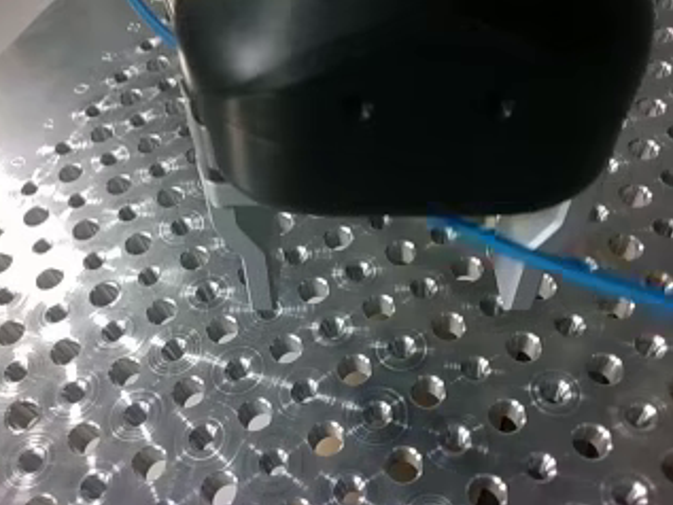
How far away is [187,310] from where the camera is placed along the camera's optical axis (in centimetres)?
18.9

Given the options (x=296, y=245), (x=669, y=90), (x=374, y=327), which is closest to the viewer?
(x=374, y=327)

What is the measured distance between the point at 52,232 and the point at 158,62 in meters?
0.087

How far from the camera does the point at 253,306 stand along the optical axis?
18.0 centimetres

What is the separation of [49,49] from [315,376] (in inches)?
7.57

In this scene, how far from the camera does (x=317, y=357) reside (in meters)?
0.175

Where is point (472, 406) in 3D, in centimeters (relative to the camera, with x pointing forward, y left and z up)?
(16.1, -3.4, -3.9)

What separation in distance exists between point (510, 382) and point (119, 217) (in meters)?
0.134

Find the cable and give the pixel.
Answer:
(614, 285)

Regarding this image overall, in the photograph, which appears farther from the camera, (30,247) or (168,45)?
(168,45)

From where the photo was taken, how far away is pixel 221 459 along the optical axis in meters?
0.161

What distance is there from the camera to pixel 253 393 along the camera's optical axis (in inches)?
6.71

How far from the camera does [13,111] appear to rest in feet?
0.825

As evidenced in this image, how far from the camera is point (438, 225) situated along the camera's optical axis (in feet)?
0.642

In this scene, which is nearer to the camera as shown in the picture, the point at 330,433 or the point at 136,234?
the point at 330,433

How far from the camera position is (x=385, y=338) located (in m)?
0.176

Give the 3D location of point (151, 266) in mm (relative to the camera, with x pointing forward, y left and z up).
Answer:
(200, 57, -4)

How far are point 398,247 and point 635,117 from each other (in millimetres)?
92
